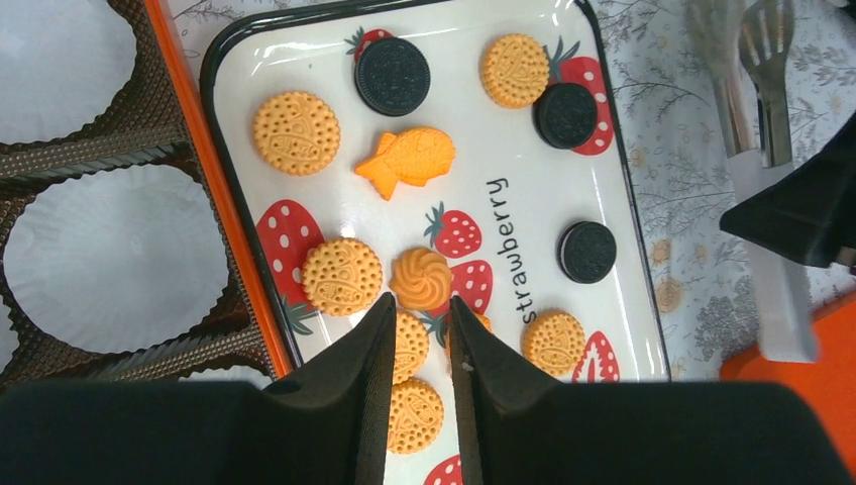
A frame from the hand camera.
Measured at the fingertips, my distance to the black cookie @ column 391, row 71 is seventeen centimetres.
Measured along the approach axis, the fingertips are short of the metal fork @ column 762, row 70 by eighteen centimetres.
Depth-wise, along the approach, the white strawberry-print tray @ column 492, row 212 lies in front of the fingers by thirteen centimetres.
